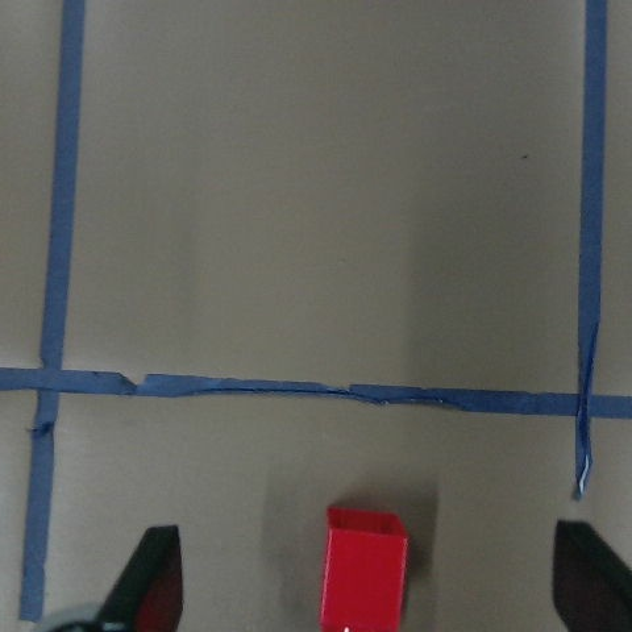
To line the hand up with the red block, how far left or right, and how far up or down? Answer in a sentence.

Jog 0.6 cm right and 3.7 cm down.

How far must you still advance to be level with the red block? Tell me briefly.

Roughly 7.1 cm ahead of the tips.

